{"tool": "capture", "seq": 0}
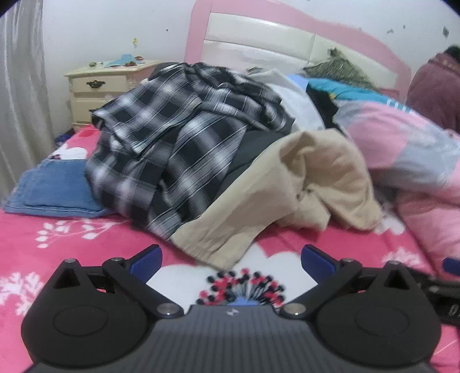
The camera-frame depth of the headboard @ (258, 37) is 986 mm.
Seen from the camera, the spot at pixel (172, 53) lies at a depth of 1158 mm.
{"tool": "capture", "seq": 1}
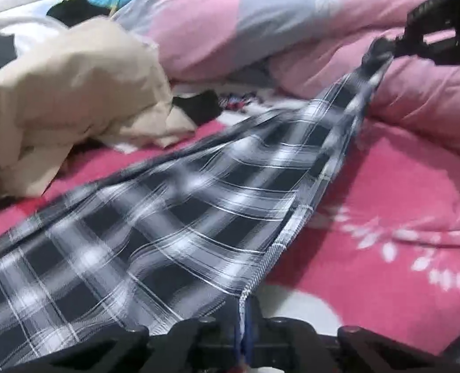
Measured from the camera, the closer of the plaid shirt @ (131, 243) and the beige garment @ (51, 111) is the plaid shirt.
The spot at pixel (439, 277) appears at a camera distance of 229 mm.
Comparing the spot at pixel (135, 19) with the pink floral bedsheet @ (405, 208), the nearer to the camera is the pink floral bedsheet @ (405, 208).
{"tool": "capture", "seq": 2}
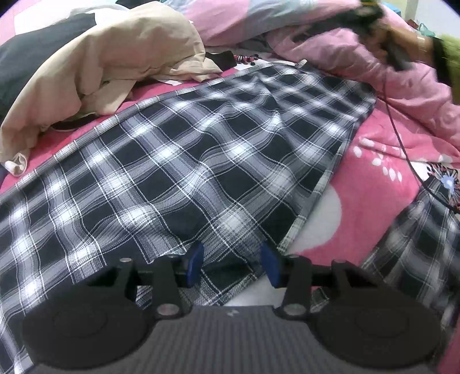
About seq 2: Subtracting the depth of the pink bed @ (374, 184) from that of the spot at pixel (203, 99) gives 71 mm.
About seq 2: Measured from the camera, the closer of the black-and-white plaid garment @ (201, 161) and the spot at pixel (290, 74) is the black-and-white plaid garment @ (201, 161).
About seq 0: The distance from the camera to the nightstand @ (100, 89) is 965 mm.
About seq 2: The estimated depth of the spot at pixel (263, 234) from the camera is 166 mm.
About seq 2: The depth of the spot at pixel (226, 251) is 156 mm.
